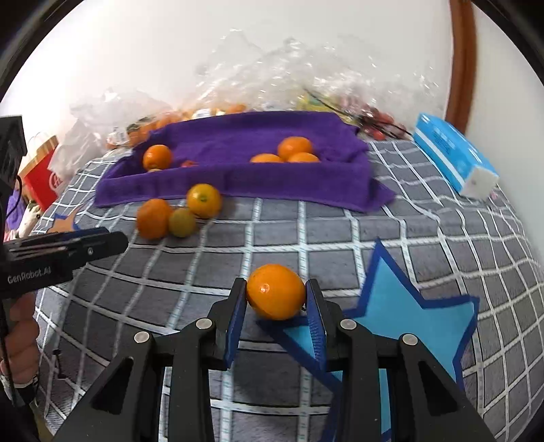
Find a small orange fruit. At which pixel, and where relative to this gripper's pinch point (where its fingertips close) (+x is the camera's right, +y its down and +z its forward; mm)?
[275, 296], offset (-1, -4, -27)

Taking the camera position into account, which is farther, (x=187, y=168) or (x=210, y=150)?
(x=210, y=150)

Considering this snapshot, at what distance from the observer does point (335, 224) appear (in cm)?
16.4

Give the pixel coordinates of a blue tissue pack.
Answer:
[456, 156]

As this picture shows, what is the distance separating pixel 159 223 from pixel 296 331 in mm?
145

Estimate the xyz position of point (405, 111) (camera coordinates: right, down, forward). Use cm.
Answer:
(29.1, -27.0, 34.9)

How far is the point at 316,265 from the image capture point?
0.151 metres

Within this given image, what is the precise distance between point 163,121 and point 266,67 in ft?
0.904

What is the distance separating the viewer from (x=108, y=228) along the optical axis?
0.190 metres

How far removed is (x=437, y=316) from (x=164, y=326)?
19.0 centimetres

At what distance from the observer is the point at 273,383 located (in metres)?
0.092

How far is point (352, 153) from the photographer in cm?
21.7

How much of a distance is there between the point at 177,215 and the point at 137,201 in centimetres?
10.3

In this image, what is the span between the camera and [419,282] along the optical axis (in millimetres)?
130

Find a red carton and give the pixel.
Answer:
(44, 177)

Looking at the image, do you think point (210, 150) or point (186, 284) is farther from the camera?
point (210, 150)

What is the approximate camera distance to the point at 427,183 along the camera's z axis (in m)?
0.216

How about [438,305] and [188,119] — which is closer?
[438,305]

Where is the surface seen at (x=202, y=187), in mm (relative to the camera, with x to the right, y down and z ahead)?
(-68, -41, 183)

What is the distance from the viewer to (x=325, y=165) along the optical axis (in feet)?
0.609
